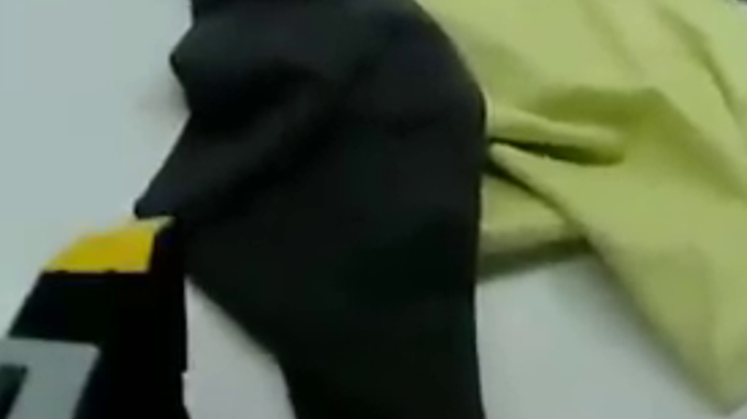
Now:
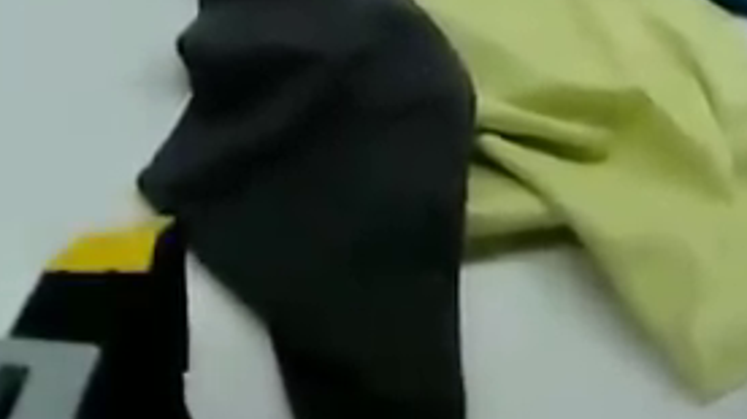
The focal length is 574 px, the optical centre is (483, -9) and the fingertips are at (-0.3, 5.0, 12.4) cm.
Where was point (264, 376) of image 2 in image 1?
[276, 409]
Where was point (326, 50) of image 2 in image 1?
[325, 60]
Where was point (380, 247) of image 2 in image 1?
[390, 267]
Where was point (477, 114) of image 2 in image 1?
[487, 123]
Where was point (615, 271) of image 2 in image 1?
[633, 282]
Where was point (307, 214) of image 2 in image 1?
[312, 237]
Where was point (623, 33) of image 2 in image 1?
[633, 27]
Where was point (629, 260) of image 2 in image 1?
[646, 270]
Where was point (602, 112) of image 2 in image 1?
[615, 113]
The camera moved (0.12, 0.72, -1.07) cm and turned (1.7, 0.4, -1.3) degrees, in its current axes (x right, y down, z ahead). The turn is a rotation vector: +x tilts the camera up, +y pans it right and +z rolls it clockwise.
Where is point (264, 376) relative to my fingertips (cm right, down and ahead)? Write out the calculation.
Same point in image 1: (276, 409)
Lens distortion: too large to triangulate
Estimated depth ≈ 12.3 cm
Right of the camera ≈ -6.0 cm
Down from the camera ≈ 10.6 cm
From the fingertips = (right, down, depth) - fingertips = (-6.0, 10.6, 12.3) - (-0.3, 5.0, 12.4) = (-5.7, 5.6, -0.1) cm
Is that point where the fingertips would close? no
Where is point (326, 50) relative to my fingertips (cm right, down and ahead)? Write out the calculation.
Same point in image 1: (325, 60)
Lens distortion: small
With the camera's turn undone = (325, 60) rotated by (-1.7, -0.4, 1.3) degrees = (318, 74)
Shift in y = 74 - 50 = 24 px
Pixels from centre = 74 - (-9) = 83 px
Depth = (focal length * move down - pixels from centre * move ahead) / shift = (574 * 0.72 - 83 * (-1.07)) / 24 = (413.28 - (-88.81)) / 24 = 502.09 / 24 = 20.9 cm
Right of the camera ≈ -5.9 cm
Down from the camera ≈ 2.2 cm
From the fingertips = (right, down, depth) - fingertips = (-5.9, 2.2, 20.9) - (-0.3, 5.0, 12.4) = (-5.6, -2.8, 8.5) cm
Is that point where the fingertips would close? no
